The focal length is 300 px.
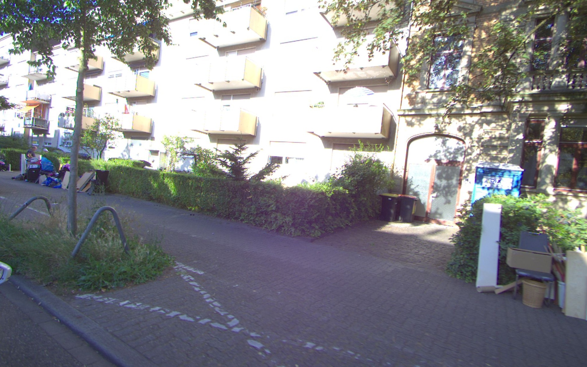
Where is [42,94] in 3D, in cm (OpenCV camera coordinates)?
(-2723, -1009, 3260)

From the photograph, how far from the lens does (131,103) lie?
2502cm

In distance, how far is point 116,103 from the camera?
80.5ft

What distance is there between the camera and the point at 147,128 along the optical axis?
74.8ft

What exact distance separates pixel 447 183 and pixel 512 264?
872cm

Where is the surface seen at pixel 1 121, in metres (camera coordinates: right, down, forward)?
(-38.61, -8.93, 39.71)

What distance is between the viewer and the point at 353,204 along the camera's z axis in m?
10.1

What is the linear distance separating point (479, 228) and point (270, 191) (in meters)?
4.73

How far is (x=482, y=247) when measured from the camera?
526 centimetres

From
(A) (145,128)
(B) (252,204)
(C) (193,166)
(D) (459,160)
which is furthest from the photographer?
(A) (145,128)

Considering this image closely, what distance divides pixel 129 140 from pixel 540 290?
89.1 feet

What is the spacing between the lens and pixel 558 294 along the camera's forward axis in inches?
180

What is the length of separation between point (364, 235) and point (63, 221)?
7.05 m

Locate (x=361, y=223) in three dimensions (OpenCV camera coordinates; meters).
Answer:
(2.36, 1.06, 10.64)

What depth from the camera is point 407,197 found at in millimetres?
12353

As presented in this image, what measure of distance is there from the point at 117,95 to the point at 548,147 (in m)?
27.8

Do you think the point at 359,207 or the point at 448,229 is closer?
the point at 359,207

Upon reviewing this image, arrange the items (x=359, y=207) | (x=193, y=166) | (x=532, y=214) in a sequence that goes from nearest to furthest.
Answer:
(x=532, y=214) < (x=359, y=207) < (x=193, y=166)

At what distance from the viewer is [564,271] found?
4.57 meters

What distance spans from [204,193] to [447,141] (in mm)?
10035

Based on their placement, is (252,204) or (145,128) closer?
(252,204)

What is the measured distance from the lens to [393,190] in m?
13.5
